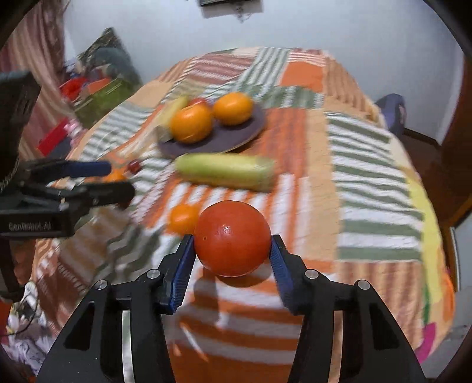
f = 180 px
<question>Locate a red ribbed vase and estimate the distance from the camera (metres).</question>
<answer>Not in frame.</answer>
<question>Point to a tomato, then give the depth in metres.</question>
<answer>column 232, row 238, 0.096 m</answer>
